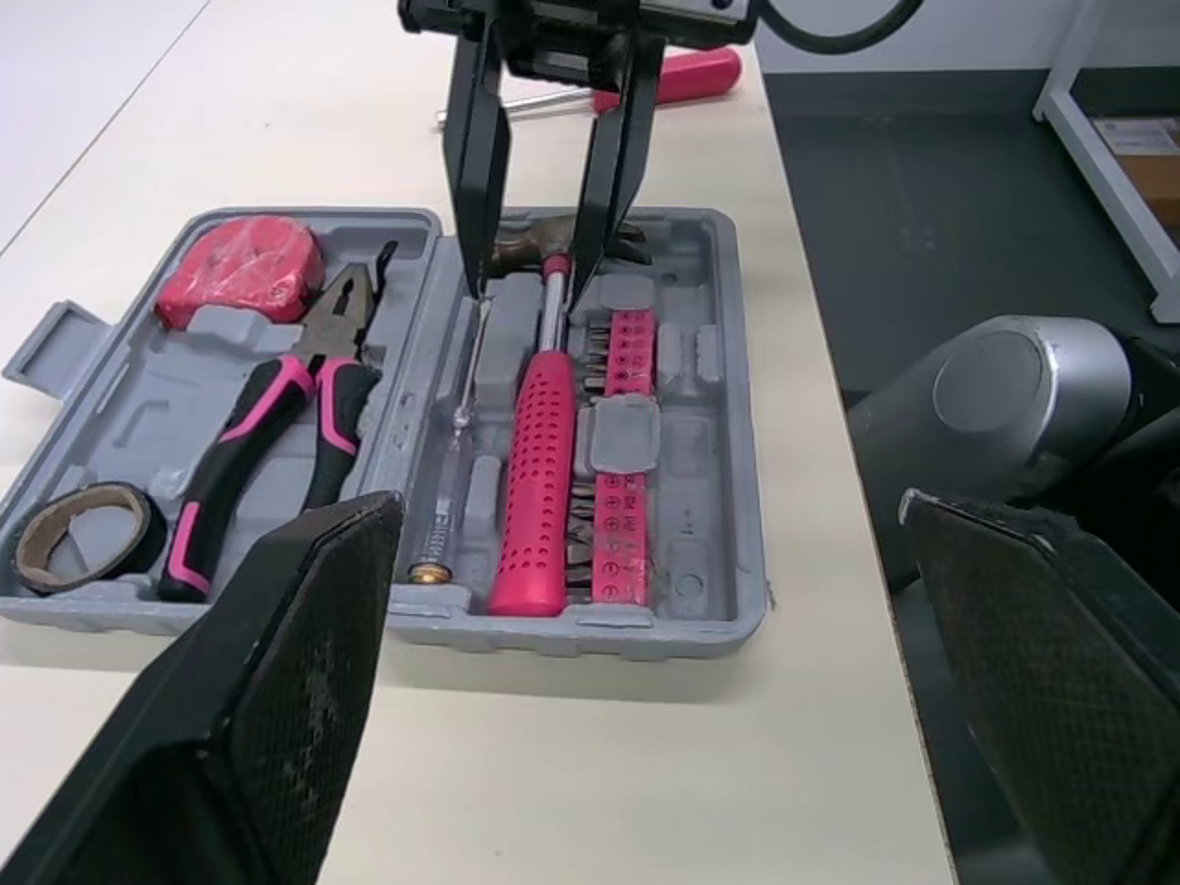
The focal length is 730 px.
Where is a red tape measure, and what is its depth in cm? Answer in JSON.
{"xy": [235, 266], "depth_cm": 31.1}
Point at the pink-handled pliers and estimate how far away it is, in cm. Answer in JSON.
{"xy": [246, 443], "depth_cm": 25.8}
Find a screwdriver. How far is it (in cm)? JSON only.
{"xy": [454, 469], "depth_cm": 25.2}
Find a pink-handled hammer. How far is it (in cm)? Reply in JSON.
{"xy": [539, 461], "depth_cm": 24.3}
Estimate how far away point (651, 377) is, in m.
0.271
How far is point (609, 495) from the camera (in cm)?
23.7
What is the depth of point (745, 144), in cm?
38.8
